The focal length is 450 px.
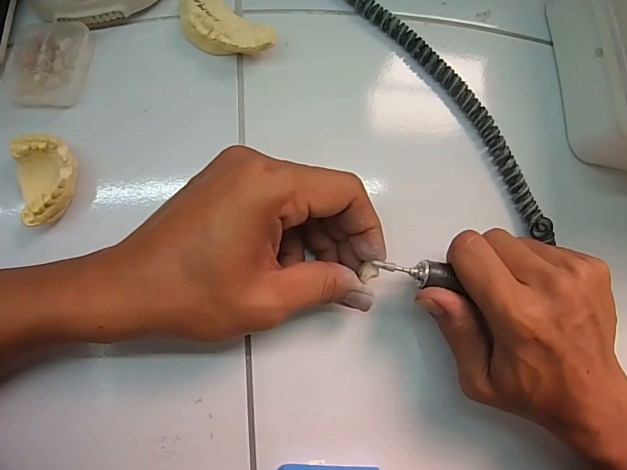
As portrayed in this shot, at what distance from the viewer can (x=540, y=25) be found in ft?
0.97

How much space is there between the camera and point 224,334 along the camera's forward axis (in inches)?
7.69

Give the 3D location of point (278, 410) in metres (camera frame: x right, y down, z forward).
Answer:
(-0.020, 0.106, 0.256)

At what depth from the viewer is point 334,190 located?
20.4 centimetres

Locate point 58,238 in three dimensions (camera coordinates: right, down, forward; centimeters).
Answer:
(-15.1, 0.0, 23.5)

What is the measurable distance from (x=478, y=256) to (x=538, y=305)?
0.04m

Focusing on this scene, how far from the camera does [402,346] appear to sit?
0.26 m

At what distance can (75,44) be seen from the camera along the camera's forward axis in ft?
0.79

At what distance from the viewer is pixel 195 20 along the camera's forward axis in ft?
0.79

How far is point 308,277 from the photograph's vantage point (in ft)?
0.71

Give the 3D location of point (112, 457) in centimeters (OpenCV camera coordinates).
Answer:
(-12.8, 14.3, 24.0)

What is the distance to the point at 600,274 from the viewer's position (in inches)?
8.45

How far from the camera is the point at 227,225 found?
182 millimetres

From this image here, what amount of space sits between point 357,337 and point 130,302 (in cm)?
13.5
